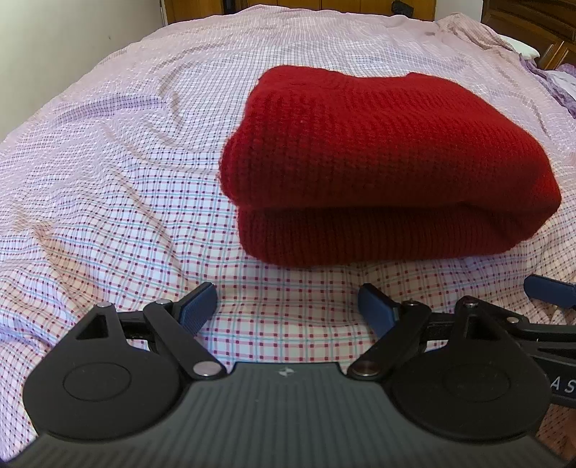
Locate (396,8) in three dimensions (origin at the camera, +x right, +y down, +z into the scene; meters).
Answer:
(1.051, -2.111, 1.805)

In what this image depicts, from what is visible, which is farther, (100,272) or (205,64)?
(205,64)

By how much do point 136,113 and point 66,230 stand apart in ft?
0.687

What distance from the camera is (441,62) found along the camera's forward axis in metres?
0.401

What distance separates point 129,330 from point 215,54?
497mm

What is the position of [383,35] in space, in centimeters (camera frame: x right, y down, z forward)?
(23.1, -46.4, 50.7)

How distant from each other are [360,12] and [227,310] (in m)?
2.867

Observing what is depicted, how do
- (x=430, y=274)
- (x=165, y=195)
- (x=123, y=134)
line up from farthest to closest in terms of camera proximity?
(x=123, y=134) → (x=165, y=195) → (x=430, y=274)

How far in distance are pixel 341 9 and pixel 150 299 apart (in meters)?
2.856

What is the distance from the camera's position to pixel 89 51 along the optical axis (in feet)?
4.862

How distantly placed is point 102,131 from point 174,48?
376 mm

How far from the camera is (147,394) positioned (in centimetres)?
4.8

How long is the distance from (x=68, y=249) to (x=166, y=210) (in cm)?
9.6

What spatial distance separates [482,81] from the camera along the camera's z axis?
0.366 meters

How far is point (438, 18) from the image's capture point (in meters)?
1.743

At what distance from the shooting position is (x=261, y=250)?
0.141 metres

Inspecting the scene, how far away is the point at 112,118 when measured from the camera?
307 millimetres

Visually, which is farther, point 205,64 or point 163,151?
point 205,64

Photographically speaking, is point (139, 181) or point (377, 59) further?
point (377, 59)

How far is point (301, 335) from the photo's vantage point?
0.139 meters

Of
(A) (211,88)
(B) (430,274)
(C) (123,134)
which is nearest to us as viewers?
(B) (430,274)

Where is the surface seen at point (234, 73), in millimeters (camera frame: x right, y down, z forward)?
(-87, -250, 383)

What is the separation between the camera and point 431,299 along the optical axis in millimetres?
144
